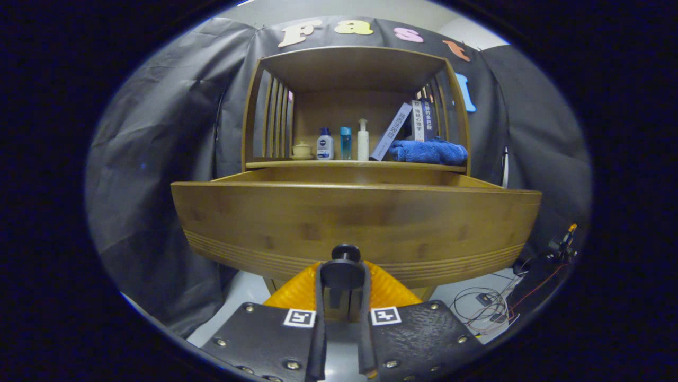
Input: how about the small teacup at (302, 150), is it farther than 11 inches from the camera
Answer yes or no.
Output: yes
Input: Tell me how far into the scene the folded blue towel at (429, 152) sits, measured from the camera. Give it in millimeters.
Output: 332 millimeters
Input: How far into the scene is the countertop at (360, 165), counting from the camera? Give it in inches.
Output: 14.0 inches
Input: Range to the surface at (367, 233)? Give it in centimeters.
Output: 15.5 centimeters
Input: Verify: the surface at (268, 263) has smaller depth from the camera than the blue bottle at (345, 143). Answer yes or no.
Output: yes
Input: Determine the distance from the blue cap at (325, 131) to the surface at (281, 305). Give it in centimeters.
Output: 61.2 centimeters
